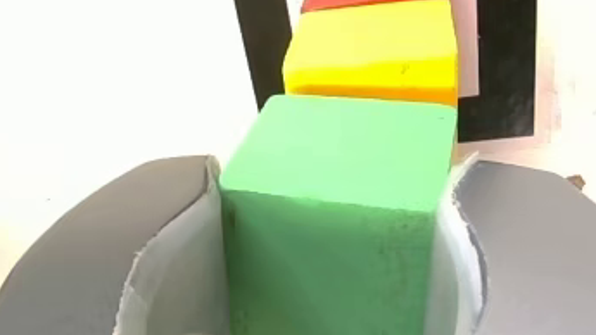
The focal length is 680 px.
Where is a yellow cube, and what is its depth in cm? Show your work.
Position in the image: (370, 52)
Opposite edges: (289, 51), (456, 51)
Size in the image = 456 - 289 = 167 px
Real size ≈ 4.0 cm
Depth = focal length × real size / size in the image = 680 × 4.0 / 167 = 16.3 cm
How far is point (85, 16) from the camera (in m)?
0.248
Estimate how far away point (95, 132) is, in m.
0.277
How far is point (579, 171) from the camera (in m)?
0.244
